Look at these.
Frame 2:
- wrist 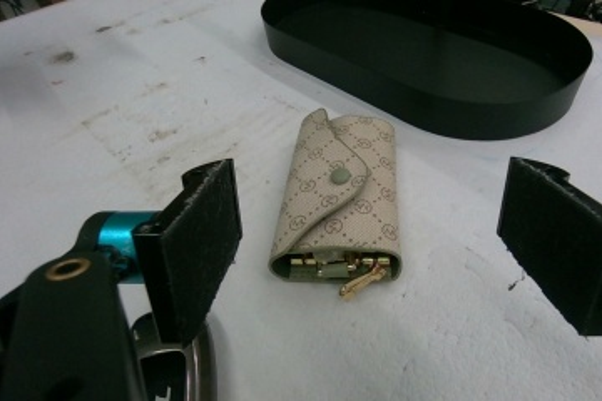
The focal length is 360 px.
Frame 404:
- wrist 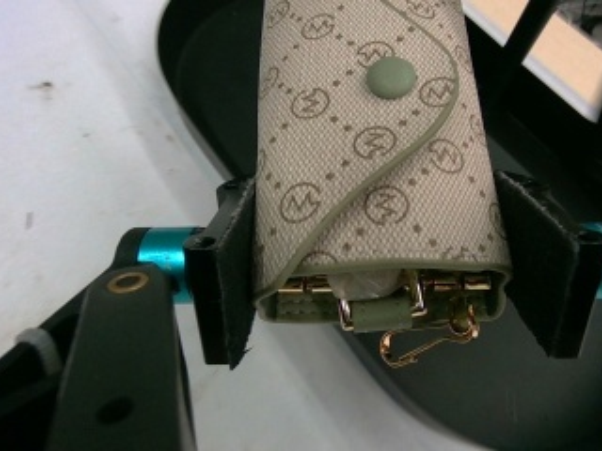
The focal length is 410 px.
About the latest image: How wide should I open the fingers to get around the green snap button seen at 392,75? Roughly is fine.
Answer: approximately 0.01 m
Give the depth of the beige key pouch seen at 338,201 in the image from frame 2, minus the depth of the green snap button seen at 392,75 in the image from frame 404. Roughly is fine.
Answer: 0.08 m
